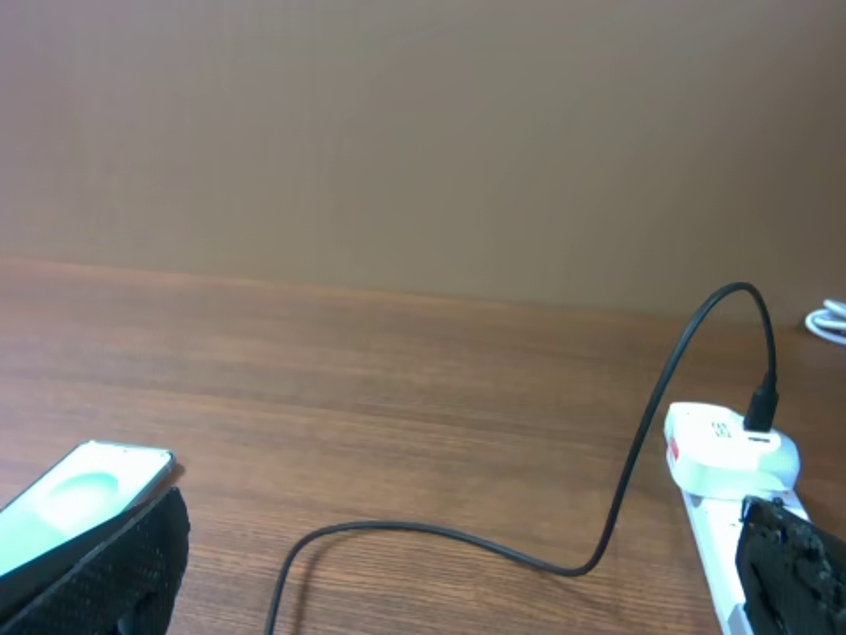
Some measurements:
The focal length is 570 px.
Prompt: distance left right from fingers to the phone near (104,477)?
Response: 225 millimetres to the left.

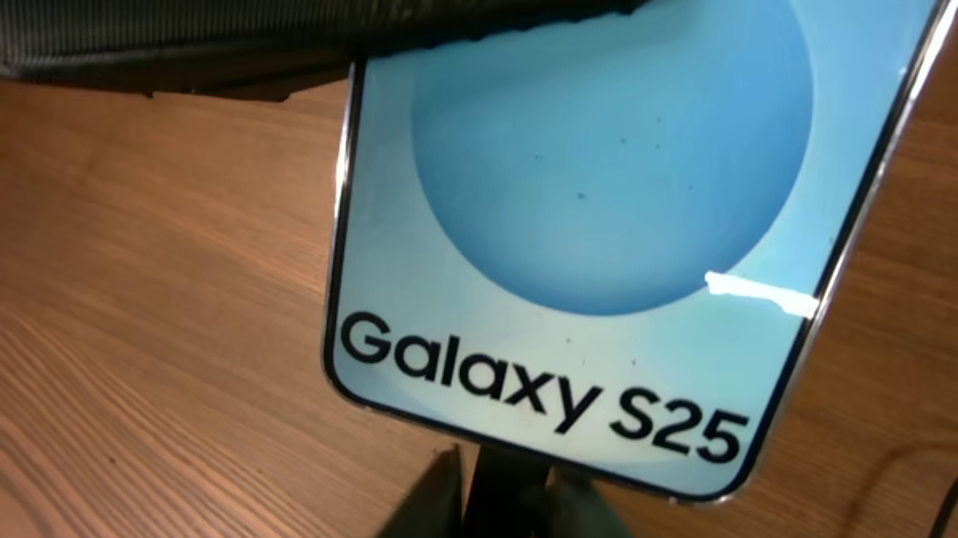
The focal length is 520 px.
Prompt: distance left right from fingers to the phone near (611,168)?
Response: 14 millimetres to the right.

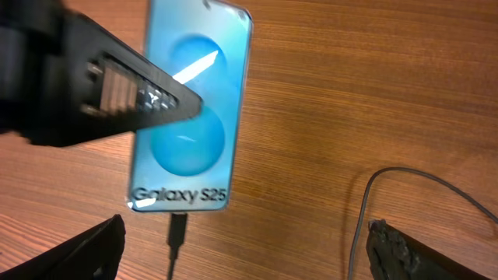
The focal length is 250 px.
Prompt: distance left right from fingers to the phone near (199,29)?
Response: 31 millimetres to the left.

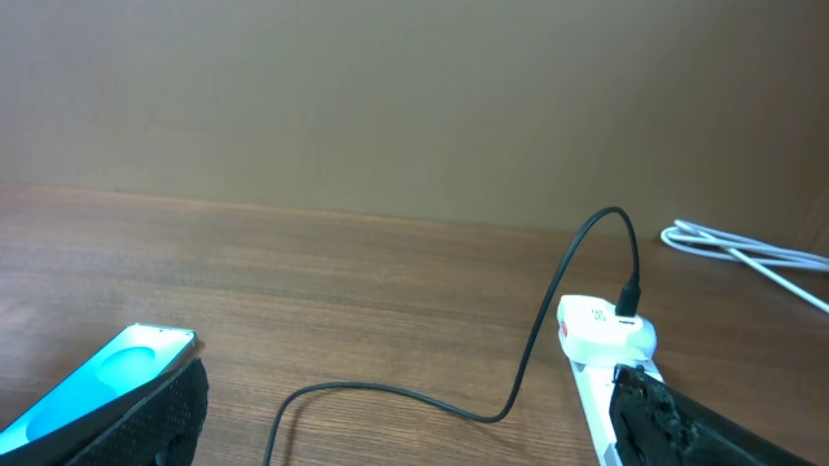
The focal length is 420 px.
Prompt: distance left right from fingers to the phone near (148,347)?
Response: 224 millimetres to the left.

